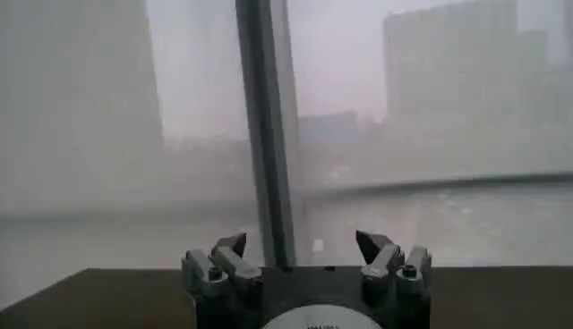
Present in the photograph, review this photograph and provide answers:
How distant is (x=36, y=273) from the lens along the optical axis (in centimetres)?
100.6

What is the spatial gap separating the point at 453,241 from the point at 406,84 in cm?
44.7

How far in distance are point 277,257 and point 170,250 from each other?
347mm

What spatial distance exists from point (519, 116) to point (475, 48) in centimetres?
20.3

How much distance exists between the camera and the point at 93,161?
0.936 m

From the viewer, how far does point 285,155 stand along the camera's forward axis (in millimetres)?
867

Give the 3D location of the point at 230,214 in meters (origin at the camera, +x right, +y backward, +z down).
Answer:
(-0.179, -0.899, 0.140)

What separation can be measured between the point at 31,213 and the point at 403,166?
1.218m

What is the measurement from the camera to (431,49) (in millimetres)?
744

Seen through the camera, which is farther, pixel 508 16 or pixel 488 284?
pixel 508 16

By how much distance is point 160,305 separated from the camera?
23.46 inches

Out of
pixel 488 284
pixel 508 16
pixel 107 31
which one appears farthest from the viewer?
pixel 107 31

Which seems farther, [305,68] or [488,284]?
[305,68]

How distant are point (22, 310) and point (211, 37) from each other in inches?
31.52

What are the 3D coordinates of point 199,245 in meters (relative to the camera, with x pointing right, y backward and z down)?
(-0.283, -0.920, 0.242)

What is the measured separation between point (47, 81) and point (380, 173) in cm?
106.9

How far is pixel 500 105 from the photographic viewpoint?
730 mm

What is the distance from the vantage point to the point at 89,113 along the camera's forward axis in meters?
0.917

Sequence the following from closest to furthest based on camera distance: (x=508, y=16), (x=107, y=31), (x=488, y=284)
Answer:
(x=488, y=284) → (x=508, y=16) → (x=107, y=31)

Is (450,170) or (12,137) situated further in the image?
(12,137)

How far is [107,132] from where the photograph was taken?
91.8 cm

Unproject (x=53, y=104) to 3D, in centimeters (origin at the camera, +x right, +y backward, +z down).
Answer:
(-75.8, -92.8, -20.8)

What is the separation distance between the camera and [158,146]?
90.3 cm
